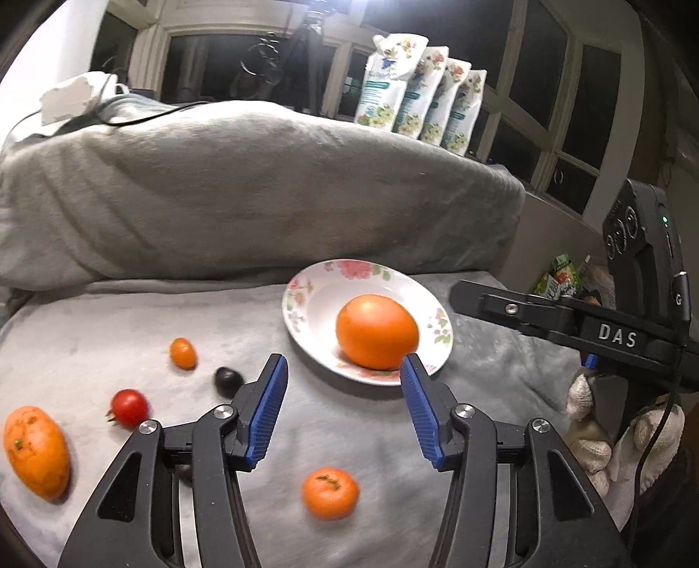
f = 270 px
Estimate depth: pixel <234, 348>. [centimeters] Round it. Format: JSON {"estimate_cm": 23}
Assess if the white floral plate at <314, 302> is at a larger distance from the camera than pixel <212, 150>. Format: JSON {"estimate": true}
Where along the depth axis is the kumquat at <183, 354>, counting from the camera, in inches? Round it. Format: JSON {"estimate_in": 8}
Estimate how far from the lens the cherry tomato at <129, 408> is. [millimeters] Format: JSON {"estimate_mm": 136}
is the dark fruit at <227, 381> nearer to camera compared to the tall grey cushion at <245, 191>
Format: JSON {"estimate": true}
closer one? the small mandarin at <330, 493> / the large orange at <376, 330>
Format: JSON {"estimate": "small mandarin"}
